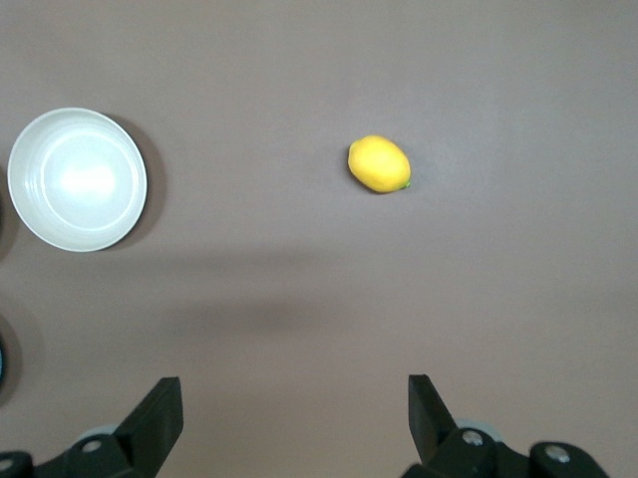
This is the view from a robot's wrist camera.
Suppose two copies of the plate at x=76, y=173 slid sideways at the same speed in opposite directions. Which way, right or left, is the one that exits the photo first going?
Left
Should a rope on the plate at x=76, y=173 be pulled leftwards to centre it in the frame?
No
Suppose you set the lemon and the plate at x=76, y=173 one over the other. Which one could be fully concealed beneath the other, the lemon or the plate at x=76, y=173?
The lemon
